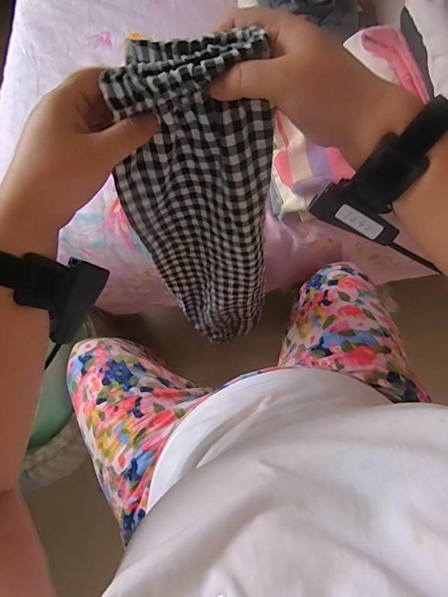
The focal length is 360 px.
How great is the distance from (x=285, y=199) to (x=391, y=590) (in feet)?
1.804

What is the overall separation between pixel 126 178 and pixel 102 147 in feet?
0.242

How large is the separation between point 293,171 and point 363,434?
0.454m

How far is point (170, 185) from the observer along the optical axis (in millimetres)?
367

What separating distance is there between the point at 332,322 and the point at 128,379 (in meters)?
0.323

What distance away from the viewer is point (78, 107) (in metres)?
0.255

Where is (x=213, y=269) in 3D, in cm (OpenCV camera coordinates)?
(-1.5, -4.0, 50.3)

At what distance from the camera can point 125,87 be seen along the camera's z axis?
247mm

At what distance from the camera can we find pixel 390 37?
0.595 metres

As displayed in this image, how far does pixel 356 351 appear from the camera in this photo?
19.64 inches

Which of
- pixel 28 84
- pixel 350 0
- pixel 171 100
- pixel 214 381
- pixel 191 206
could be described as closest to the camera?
pixel 171 100

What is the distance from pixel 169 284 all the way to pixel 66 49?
2.310 feet

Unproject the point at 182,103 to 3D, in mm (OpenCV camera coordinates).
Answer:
(-31, -147, 273)

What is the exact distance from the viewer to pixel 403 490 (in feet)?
0.657

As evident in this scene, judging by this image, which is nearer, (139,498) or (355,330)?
(139,498)

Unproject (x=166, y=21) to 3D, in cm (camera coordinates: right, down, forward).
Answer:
(-14.6, -69.6, 91.1)

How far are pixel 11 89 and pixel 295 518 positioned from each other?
39.69 inches

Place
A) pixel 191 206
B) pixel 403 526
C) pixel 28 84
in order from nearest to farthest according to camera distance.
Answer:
1. pixel 403 526
2. pixel 191 206
3. pixel 28 84

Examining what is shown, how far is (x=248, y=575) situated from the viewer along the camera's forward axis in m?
0.175

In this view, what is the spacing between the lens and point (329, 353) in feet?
1.700

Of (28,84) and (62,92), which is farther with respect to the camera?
(28,84)

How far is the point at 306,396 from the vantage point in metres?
0.362

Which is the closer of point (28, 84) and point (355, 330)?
point (355, 330)
